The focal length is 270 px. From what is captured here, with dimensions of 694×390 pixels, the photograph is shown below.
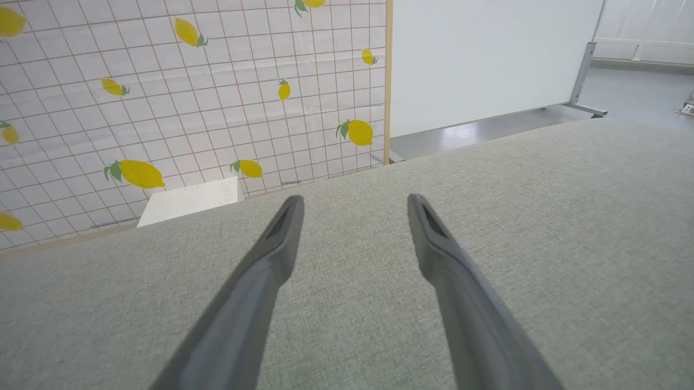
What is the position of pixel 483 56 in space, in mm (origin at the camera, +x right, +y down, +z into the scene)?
(544, -501, 1022)

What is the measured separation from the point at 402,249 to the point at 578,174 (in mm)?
215

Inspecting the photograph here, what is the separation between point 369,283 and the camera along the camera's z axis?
0.166 metres

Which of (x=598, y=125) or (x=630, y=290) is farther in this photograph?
(x=598, y=125)

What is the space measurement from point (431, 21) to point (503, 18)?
32.3 cm

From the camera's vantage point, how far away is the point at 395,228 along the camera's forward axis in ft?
0.680

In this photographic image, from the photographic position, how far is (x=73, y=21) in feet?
1.530

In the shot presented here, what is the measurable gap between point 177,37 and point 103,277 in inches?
21.25

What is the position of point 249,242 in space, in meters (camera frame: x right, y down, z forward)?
(-0.076, 0.046, 0.210)

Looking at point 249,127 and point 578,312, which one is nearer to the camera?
point 578,312

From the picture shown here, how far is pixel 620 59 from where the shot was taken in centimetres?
241.6

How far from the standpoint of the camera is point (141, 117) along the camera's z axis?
58.6cm

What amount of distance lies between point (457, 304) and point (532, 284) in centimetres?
12.5

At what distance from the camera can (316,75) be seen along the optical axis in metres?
0.673

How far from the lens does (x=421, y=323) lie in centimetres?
14.1

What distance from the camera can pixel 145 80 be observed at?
0.555m

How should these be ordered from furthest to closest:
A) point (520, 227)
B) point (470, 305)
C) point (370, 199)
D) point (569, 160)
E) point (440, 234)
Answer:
point (569, 160)
point (370, 199)
point (520, 227)
point (440, 234)
point (470, 305)

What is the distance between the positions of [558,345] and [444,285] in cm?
10.5

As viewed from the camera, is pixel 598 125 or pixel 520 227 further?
pixel 598 125

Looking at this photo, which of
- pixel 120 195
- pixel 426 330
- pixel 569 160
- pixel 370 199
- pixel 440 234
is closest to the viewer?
pixel 440 234

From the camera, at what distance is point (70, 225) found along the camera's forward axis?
25.37 inches

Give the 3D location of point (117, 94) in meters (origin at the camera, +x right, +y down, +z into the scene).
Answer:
(-0.484, -0.192, 0.550)

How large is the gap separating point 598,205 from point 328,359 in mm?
249
